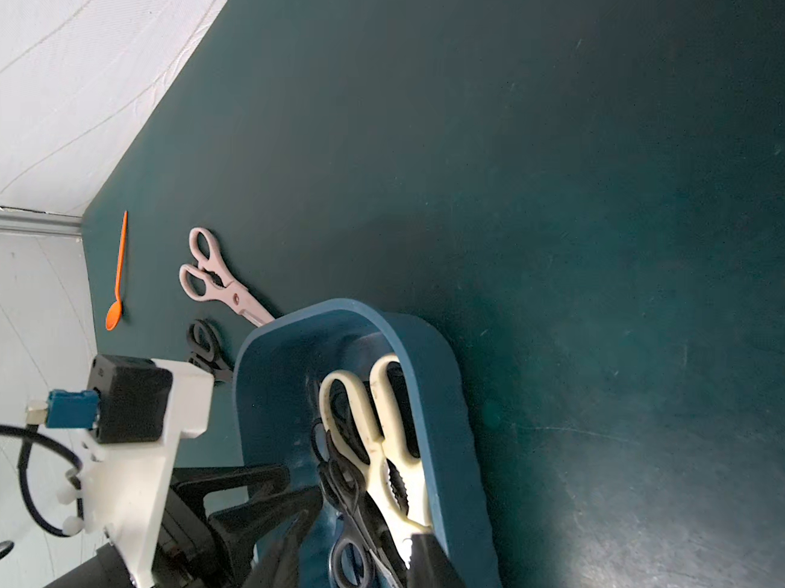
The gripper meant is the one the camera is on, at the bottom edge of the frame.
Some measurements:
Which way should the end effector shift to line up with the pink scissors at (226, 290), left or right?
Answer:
left
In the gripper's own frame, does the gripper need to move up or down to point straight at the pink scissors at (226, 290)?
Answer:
down
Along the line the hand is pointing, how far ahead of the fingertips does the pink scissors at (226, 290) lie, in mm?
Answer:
approx. 310 mm
